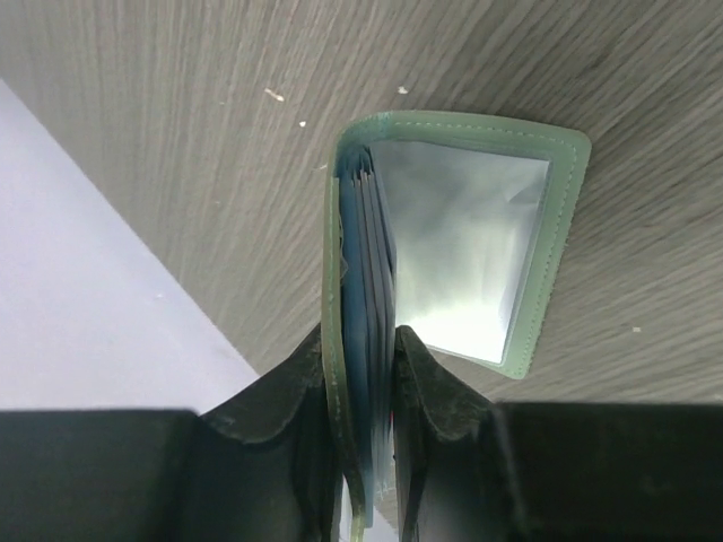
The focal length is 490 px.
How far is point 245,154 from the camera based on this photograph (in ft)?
0.79

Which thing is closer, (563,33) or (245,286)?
(563,33)

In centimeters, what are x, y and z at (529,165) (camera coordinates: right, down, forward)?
(4.9, -3.1, 14.1)

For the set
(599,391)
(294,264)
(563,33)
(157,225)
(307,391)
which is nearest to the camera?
(307,391)

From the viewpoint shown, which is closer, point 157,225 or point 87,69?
point 87,69

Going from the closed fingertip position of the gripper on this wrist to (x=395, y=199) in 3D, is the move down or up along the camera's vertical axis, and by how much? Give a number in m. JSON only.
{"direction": "up", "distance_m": 0.043}

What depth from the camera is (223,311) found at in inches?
14.76

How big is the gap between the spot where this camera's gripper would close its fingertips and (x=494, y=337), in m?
0.06

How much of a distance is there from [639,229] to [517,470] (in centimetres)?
12.2

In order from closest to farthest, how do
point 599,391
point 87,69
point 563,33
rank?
point 563,33
point 599,391
point 87,69

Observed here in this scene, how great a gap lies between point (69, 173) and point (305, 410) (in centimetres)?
52.6

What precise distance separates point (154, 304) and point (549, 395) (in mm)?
402

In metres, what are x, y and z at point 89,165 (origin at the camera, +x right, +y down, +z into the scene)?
(-0.219, -0.085, 0.395)

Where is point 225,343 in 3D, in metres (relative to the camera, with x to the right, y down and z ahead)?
(-0.137, 0.074, 0.495)

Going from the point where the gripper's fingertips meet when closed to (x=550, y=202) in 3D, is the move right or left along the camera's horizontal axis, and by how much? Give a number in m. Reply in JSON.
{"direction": "right", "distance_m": 0.056}

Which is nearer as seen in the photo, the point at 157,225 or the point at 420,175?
the point at 420,175

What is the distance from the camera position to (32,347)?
0.42 meters

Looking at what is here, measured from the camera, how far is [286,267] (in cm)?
27.4

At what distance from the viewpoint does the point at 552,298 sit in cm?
16.5

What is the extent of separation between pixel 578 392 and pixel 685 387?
0.04m

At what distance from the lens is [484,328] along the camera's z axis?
0.607 ft

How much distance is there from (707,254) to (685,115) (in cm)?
3.7

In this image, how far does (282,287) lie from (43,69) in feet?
0.80

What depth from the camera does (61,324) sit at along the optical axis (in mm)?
442

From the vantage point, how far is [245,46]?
0.20 metres

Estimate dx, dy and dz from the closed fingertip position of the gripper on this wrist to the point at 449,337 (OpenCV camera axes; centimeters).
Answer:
(3.5, 0.8, 4.7)

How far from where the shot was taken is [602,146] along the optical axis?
0.13 meters
